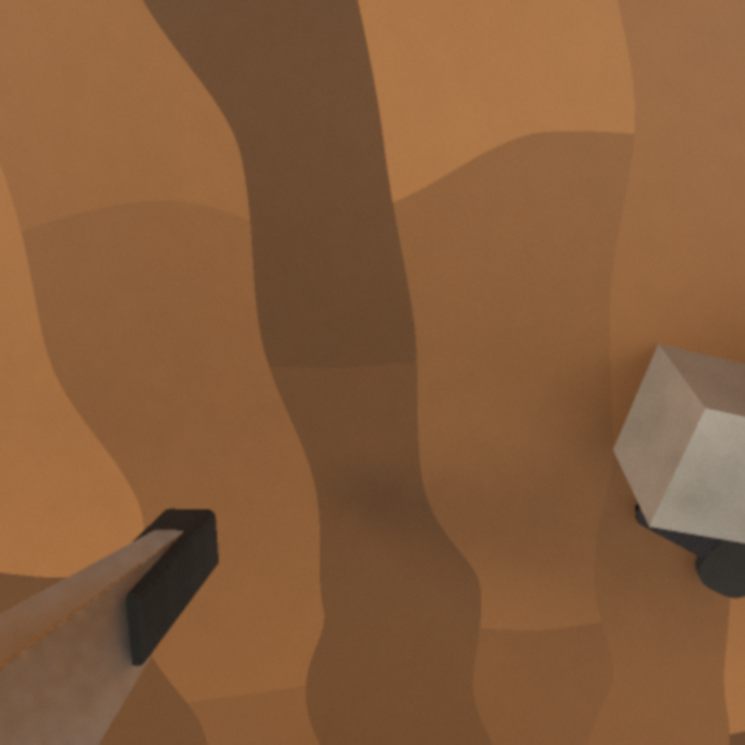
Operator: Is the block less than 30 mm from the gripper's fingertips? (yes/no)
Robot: no
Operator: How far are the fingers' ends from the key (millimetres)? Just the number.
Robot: 95
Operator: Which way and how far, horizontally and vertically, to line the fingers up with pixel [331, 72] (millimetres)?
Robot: 31 left, 92 up
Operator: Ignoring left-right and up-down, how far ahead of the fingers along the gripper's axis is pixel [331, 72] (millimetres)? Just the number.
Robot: 19
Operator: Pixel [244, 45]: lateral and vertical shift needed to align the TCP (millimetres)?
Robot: 47 left, 96 up
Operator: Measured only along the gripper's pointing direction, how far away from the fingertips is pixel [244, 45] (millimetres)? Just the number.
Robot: 16
